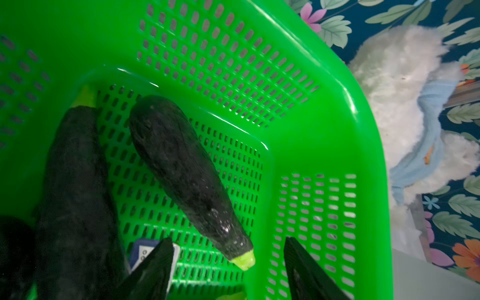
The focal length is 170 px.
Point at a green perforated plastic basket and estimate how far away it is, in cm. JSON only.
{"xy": [269, 95], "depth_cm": 14.4}
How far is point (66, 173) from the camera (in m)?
0.095
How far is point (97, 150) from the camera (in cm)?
10.9
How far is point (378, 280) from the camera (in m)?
0.099
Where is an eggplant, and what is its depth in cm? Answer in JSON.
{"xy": [170, 150], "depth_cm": 10.8}
